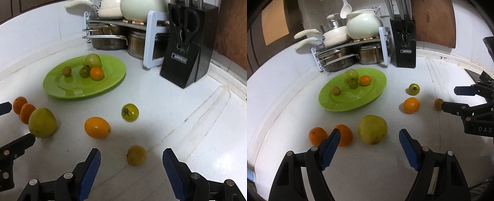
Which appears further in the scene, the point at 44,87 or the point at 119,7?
the point at 119,7

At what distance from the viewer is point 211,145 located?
17.5cm

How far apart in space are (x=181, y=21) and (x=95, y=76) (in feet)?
0.74

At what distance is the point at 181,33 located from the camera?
23.4 centimetres

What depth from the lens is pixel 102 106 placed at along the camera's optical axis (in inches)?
9.61

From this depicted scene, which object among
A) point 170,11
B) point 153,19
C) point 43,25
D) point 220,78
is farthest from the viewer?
point 43,25

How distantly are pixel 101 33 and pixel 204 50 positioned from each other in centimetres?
35.9

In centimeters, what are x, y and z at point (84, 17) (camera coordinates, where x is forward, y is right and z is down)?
(50.8, -19.4, -40.6)

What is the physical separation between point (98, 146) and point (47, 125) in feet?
0.28

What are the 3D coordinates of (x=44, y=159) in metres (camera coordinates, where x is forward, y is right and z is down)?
(0.157, -0.126, 0.087)

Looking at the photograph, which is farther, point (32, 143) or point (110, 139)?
point (110, 139)

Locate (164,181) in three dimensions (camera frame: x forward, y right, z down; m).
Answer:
(0.138, 0.053, 0.106)

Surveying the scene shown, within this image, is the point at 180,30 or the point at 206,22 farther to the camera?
the point at 180,30

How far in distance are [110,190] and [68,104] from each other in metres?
0.19

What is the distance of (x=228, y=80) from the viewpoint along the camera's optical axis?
0.31 meters

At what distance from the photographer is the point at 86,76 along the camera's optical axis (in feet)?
1.03

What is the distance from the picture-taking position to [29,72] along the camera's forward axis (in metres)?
0.39

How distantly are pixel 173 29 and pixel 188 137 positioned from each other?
236mm

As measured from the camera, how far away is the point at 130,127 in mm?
208

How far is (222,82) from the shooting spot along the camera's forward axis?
333mm

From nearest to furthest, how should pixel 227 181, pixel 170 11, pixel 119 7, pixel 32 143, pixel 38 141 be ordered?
pixel 227 181 → pixel 32 143 → pixel 38 141 → pixel 170 11 → pixel 119 7

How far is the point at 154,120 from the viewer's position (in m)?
0.22

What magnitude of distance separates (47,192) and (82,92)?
0.21 m
